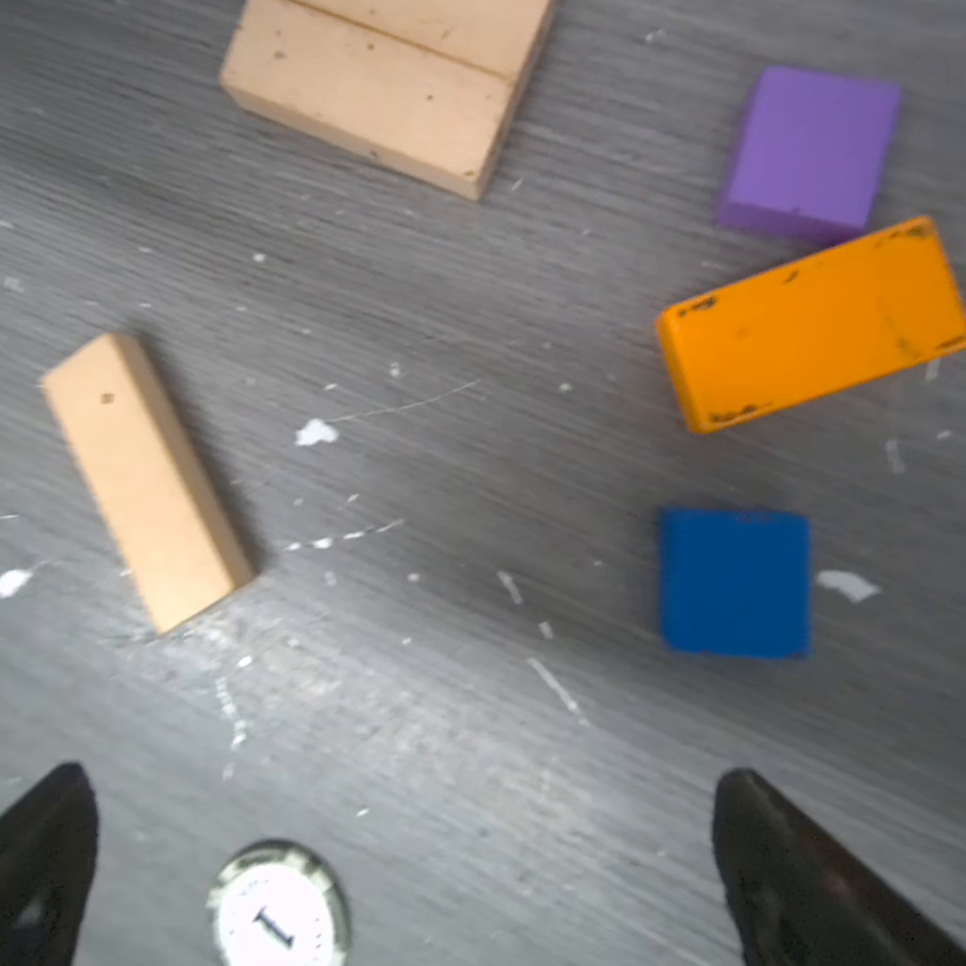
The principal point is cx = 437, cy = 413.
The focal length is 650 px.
Question: hey, could you tell me where the tan bar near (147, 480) is compared to the gripper's fingertips? i'd like x, y, z in metres, with the camera's axes being x right, y down, z forward.
Answer: (-0.069, -0.038, 0.080)

Question: In metres, what is the displacement from the camera's optical center to the white round token? Use the axes x right, y down, z forward.
Answer: (-0.036, 0.120, 0.177)

